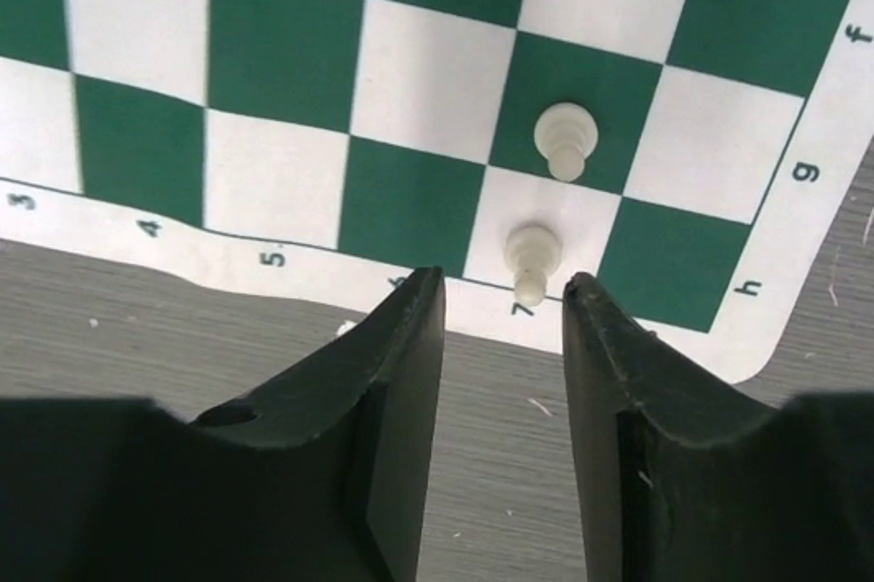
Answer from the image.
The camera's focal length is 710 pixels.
Input: How much left-right adjustment before the fingers are lined up with the board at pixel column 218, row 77? A rough figure will do.
Output: 72 mm left
Input: From where this photo was taken, how far away is the board? A rough figure will do.
Output: 181 mm
